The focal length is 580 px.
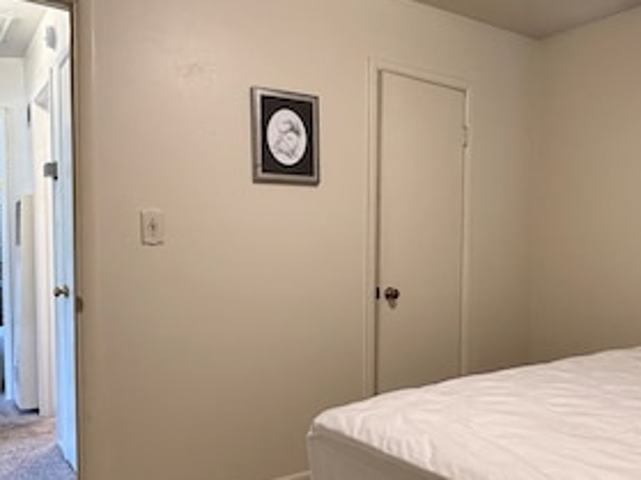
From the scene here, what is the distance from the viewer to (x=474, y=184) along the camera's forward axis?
332 centimetres

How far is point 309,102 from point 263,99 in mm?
227

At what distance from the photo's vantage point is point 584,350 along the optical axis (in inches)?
127

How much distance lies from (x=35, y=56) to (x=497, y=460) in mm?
3827

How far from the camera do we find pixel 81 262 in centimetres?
227

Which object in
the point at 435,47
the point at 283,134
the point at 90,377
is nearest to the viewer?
the point at 90,377

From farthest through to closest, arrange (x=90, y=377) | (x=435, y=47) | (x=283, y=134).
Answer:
(x=435, y=47) > (x=283, y=134) > (x=90, y=377)

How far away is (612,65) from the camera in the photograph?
313 cm

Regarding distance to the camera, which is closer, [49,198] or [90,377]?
[90,377]

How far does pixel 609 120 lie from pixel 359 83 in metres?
1.44

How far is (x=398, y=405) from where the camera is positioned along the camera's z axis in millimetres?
1567

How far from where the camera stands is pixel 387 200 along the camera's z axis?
2983 mm

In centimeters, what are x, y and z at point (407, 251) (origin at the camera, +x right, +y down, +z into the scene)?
(48, 7, 305)

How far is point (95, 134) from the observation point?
7.46ft

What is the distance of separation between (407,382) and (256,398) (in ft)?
2.84

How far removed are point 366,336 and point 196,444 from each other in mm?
948

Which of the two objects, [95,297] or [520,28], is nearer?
[95,297]

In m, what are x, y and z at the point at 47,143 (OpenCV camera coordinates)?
(-1.59, -0.56, 3.69)

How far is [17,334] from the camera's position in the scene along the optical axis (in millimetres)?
4174

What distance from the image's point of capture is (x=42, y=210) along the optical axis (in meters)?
3.76

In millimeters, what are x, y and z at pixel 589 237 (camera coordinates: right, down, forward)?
(1563, -10, 3213)

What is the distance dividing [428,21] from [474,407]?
7.44ft

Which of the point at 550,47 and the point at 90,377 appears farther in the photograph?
the point at 550,47
